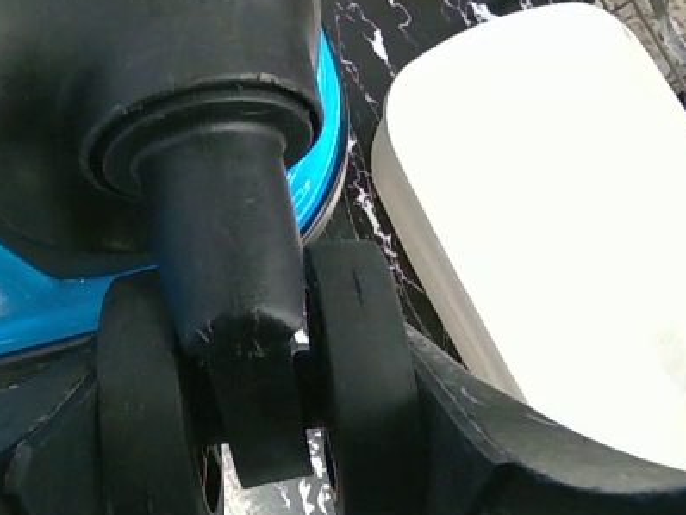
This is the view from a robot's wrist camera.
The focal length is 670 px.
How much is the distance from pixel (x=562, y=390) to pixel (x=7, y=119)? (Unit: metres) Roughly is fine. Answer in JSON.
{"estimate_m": 0.50}
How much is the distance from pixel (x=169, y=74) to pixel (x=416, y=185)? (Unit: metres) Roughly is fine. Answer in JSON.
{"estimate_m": 0.37}
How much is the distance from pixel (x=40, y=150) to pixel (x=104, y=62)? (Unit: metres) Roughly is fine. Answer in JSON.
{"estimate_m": 0.02}
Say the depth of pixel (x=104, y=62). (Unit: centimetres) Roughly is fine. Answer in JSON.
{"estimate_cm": 10}
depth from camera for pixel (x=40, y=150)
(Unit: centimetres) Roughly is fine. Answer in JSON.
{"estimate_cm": 11}
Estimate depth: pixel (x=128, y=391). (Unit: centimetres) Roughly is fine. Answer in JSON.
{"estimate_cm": 10}
